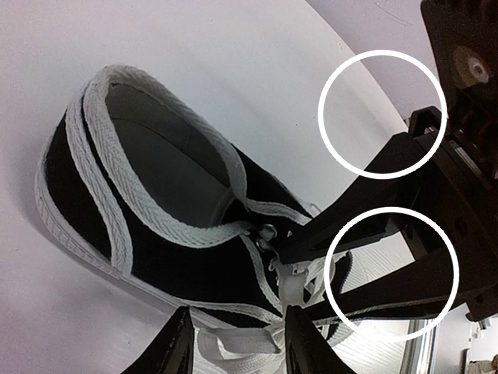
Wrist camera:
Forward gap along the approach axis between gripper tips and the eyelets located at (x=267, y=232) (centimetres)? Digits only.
4.0

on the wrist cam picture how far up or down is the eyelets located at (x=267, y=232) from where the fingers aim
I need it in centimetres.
1.4 up

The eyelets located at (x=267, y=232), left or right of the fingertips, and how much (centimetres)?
1.2 to the right

